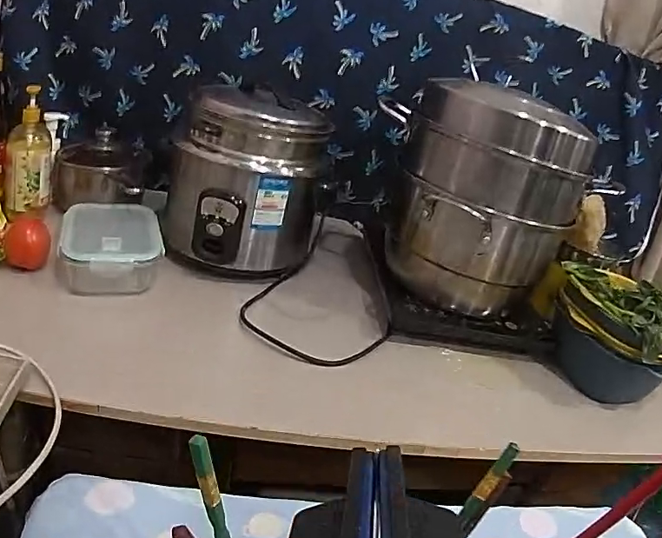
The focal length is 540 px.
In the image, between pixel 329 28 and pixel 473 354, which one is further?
pixel 329 28

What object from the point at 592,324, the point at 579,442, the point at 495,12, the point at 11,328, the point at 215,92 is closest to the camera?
the point at 11,328

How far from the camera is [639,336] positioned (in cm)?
63.7

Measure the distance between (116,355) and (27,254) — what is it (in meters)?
0.243

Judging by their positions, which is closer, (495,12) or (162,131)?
(495,12)

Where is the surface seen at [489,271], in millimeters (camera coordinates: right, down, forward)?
(221, 2, 726)

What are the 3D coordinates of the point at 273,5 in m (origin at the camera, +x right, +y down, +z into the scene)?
(-0.111, -0.479, 0.884)

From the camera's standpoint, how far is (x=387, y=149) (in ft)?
3.428

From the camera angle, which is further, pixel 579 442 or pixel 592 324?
pixel 592 324

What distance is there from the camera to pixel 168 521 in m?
0.439

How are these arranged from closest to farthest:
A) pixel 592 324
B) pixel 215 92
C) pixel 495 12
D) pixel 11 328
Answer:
pixel 11 328 → pixel 592 324 → pixel 215 92 → pixel 495 12

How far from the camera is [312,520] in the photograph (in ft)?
0.306

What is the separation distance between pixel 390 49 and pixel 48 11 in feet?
2.213

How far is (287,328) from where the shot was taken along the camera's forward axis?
0.714 meters

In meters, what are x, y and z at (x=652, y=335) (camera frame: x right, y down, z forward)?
(0.433, 0.083, 0.626)

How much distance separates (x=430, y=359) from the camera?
0.730m

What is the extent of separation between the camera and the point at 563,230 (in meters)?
0.736

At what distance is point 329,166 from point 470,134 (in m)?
0.236

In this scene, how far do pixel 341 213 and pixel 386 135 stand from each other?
0.191 m

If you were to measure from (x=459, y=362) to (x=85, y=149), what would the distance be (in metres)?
0.728

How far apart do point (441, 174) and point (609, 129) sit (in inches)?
20.86

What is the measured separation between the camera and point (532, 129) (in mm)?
640

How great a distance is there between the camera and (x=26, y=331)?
0.577 m
